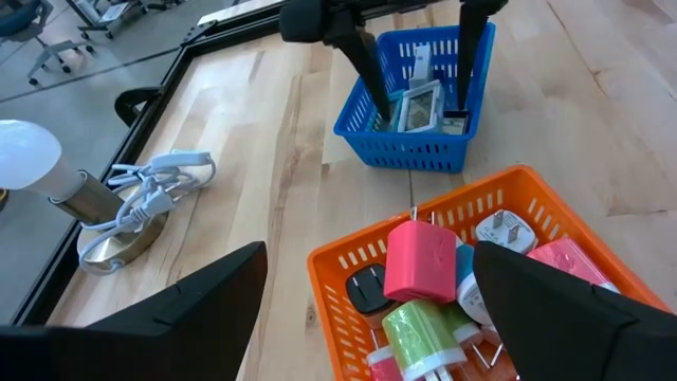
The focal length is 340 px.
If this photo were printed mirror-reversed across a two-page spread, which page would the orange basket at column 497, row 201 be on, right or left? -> left
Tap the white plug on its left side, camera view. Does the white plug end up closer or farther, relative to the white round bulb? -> farther
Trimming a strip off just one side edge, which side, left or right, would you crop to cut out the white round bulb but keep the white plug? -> left
